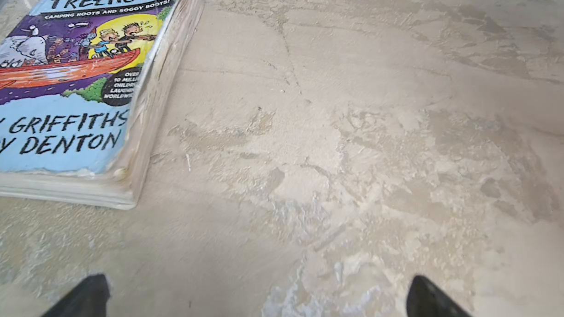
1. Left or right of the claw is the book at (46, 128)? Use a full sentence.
The book at (46, 128) lies to the gripper's left.
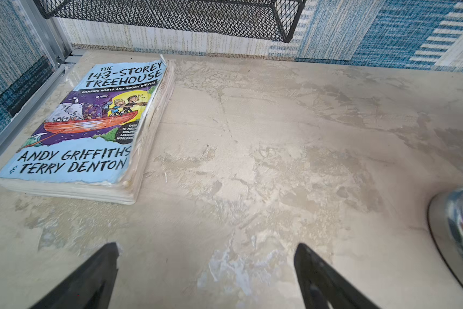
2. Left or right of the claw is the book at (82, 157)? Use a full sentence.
The book at (82, 157) lies to the gripper's left.
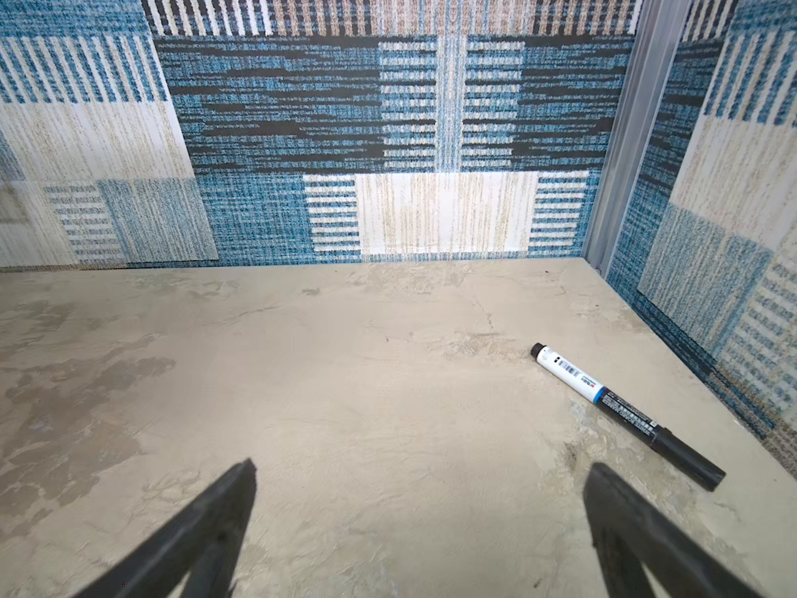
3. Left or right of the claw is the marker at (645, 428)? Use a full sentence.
The marker at (645, 428) lies to the gripper's right.
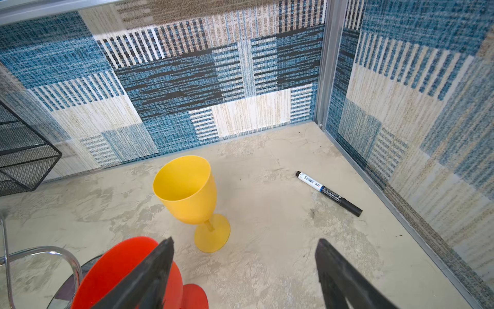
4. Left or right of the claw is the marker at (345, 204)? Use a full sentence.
The marker at (345, 204) lies to the gripper's right.
